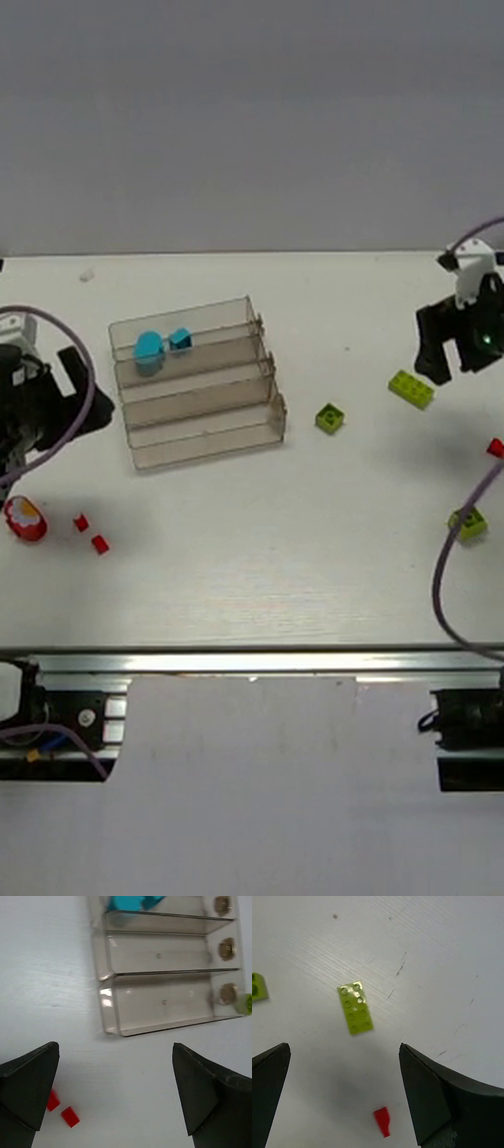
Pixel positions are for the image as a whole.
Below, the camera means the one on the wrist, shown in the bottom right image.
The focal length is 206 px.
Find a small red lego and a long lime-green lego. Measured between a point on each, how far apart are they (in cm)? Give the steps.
Small red lego: pixel (382, 1120), depth ≈ 27.5 cm
Long lime-green lego: pixel (355, 1007), depth ≈ 26.0 cm
Gap across the image ≈ 15.5 cm
Depth gap = 27.5 - 26.0 = 1.5 cm
Straight-line distance = √(gap across the image² + depth gap²) = √(15.5² + 1.5²) = 15.6 cm
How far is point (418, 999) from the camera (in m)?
0.277
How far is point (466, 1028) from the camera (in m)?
0.278
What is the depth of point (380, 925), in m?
0.272
